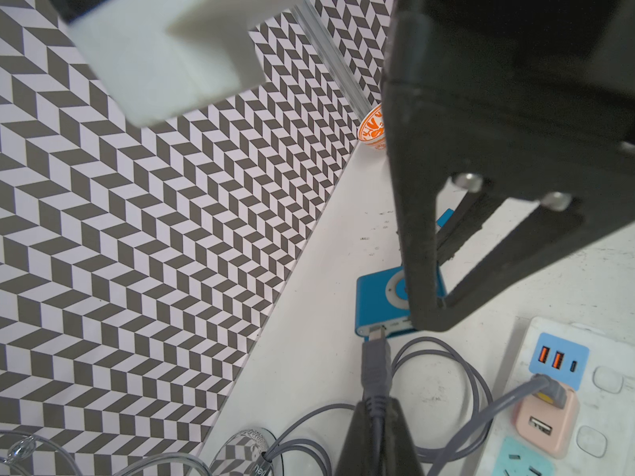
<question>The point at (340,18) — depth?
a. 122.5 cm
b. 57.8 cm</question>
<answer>b</answer>
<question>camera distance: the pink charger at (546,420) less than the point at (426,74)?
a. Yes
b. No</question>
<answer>b</answer>
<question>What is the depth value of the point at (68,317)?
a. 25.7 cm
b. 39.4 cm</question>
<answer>b</answer>
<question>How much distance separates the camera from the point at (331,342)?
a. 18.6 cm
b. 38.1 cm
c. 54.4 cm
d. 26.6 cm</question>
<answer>b</answer>
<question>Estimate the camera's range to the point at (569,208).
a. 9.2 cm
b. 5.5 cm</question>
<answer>b</answer>
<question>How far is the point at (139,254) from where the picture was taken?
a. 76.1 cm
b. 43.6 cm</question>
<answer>b</answer>
